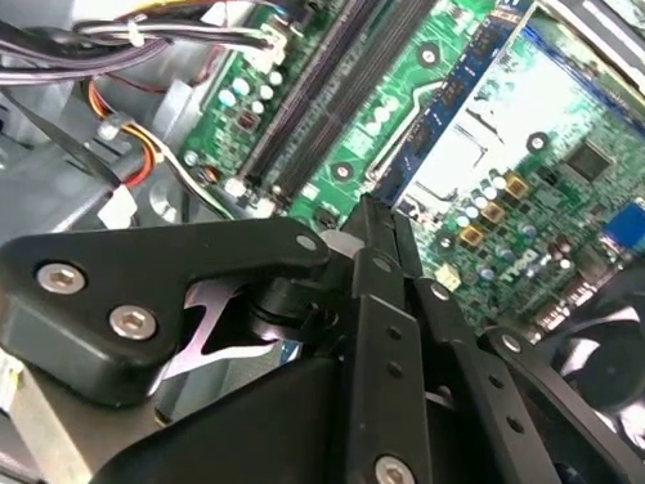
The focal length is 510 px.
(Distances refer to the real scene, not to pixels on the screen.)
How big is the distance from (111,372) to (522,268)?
11.16 inches

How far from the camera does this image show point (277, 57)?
24.4 cm

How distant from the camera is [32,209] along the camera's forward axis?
198 mm

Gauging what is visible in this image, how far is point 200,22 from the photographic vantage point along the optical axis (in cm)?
21.3

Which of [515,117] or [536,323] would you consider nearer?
[515,117]

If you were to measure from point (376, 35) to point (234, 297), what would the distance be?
18.5cm

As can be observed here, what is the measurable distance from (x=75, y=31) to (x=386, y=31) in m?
0.139

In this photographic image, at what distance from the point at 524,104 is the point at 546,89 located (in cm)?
1.3

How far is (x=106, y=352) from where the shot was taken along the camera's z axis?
6.9 centimetres

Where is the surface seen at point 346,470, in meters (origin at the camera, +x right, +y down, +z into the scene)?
(0.003, 0.028, 0.062)

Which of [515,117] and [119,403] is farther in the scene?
[515,117]

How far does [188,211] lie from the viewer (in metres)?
0.320

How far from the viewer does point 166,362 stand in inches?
2.92

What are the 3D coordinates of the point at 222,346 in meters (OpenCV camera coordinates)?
(-0.021, 0.022, 0.108)

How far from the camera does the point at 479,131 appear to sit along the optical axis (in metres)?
0.267

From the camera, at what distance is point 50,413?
7.0 centimetres

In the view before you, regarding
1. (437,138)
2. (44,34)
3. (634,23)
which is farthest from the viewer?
(634,23)

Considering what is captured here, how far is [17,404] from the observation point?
7.6 cm

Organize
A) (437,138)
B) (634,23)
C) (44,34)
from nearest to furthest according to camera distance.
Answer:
(437,138)
(44,34)
(634,23)

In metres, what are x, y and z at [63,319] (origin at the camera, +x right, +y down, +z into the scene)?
(-0.035, 0.011, 0.070)

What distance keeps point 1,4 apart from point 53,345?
0.937ft

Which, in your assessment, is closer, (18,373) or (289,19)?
(18,373)

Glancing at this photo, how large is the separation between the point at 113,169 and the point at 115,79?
6.8 cm
